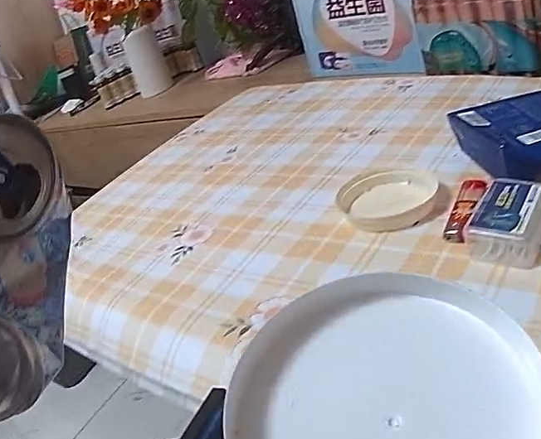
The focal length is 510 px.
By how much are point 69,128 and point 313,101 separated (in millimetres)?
1079

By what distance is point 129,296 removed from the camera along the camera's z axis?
46.1cm

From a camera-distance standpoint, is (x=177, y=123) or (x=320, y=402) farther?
(x=177, y=123)

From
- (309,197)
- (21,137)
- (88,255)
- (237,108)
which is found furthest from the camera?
(237,108)

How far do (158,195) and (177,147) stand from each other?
0.546 ft

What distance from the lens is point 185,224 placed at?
54.7cm

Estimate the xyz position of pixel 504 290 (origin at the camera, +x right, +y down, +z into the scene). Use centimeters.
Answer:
(15.5, 4.7, 31.3)

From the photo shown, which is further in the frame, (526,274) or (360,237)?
(360,237)

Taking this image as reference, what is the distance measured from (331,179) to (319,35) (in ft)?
1.719

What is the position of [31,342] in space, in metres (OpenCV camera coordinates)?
(-0.110, 0.051, 0.209)

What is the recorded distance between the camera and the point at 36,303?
0.703ft

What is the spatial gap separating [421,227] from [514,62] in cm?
41.3

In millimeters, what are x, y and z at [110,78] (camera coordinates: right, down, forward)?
(-500, -427, 1468)

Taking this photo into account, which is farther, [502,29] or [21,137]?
[502,29]

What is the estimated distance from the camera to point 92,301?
481 mm

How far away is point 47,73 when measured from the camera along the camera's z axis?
1.788 meters

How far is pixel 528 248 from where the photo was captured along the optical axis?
1.036 feet

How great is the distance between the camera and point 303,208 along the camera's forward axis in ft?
1.627

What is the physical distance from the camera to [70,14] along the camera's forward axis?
1947 mm

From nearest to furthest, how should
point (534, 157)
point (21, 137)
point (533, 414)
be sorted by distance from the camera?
point (533, 414), point (21, 137), point (534, 157)

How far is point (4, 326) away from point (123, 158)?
1.288 metres

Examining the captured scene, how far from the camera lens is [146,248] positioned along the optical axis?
1.750ft

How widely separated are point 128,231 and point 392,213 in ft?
1.020
